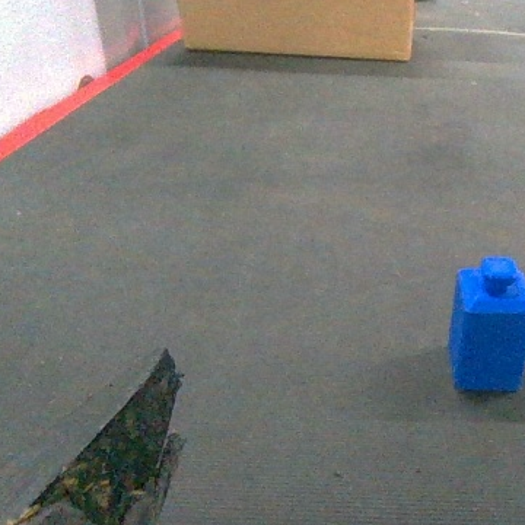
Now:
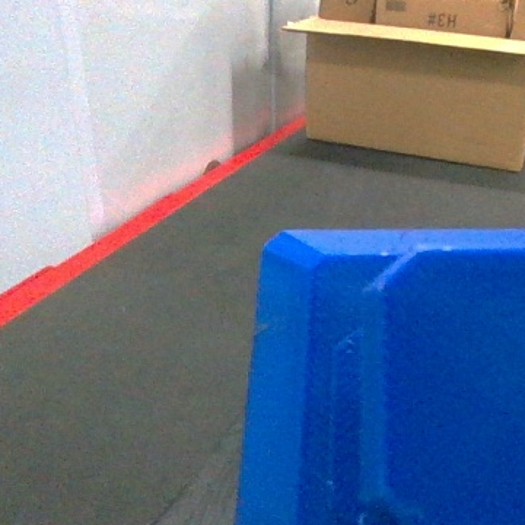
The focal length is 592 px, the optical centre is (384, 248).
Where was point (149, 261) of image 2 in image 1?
[35, 170]
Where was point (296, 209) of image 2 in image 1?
[188, 110]
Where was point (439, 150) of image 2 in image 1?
[325, 47]
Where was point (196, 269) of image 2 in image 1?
[90, 171]
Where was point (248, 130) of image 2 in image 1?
[120, 44]
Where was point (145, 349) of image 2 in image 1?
[52, 244]
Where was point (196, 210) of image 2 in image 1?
[77, 121]
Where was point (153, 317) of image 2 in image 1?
[54, 216]
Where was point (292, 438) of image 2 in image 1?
moved
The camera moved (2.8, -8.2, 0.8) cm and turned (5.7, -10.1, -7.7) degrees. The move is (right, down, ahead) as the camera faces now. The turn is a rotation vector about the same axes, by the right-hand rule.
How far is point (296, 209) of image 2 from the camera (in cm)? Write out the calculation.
Same point in image 1: (188, 110)
Lens distortion: small
Corrected for the turn = (188, 110) rotated by (-5.7, 10.1, 7.7) degrees = (316, 158)
Parallax in y = 158 − 209 = -51 px
Pixels from centre = 158 − 248 = -90 px
Depth = (focal length × move down − pixels from centre × move ahead) / parallax = (592 × (-8.2) − (-90) × 0.8) / (-51) = (-4854.4 − (-72)) / (-51) = -4782.4 / (-51) = 93.8 cm
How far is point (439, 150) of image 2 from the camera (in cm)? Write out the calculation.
Same point in image 1: (325, 47)
Lens distortion: small
Corrected for the turn = (325, 47) rotated by (-5.7, 10.1, 7.7) degrees = (452, 111)
Parallax in y = 111 − 150 = -39 px
Pixels from centre = 111 − 248 = -137 px
Depth = (focal length × move down − pixels from centre × move ahead) / parallax = (592 × (-8.2) − (-137) × 0.8) / (-39) = (-4854.4 − (-109.6)) / (-39) = -4744.8 / (-39) = 121.7 cm
